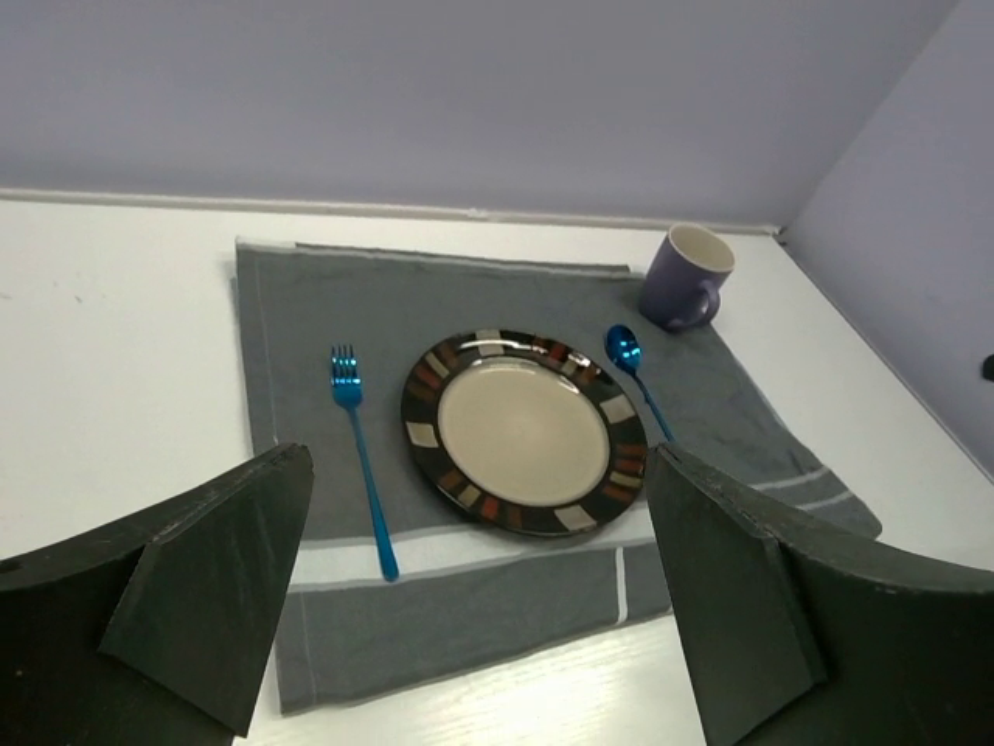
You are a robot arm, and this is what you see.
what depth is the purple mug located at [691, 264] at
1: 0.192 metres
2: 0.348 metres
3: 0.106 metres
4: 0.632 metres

4

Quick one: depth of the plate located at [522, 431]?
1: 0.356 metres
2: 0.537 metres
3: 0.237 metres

2

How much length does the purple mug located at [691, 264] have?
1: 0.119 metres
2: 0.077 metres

1

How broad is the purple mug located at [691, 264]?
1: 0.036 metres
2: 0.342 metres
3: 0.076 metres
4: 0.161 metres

3

